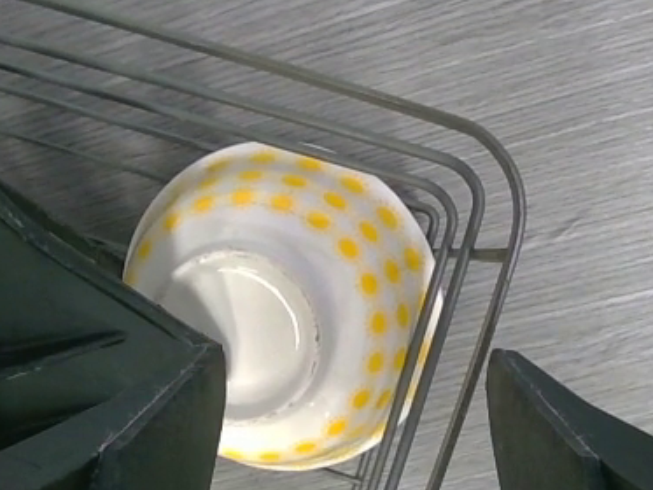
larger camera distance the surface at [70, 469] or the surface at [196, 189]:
surface at [196, 189]
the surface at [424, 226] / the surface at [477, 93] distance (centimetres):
5.5
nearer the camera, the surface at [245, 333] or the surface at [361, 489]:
surface at [245, 333]
